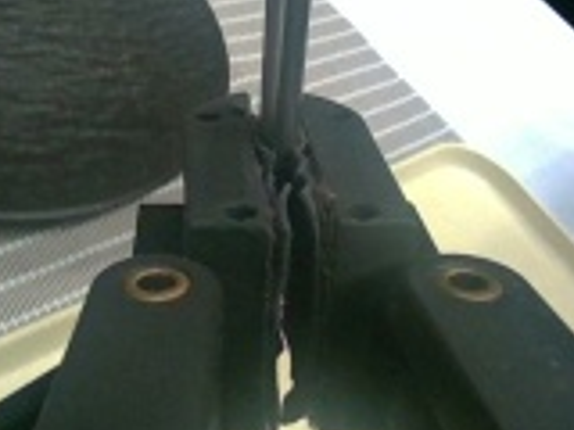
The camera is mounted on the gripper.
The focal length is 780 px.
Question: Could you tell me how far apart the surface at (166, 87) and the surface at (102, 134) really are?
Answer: About 4.1 centimeters, straight-line.

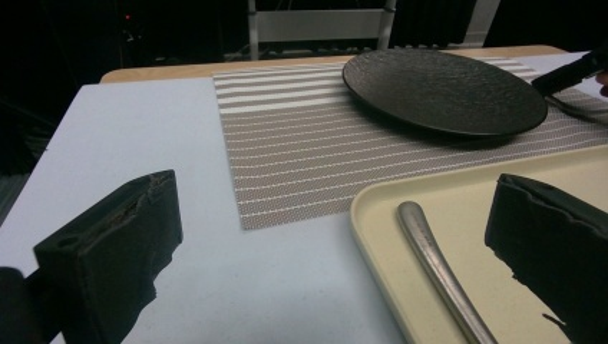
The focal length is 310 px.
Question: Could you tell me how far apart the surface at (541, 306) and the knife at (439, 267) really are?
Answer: About 5.4 centimeters, straight-line.

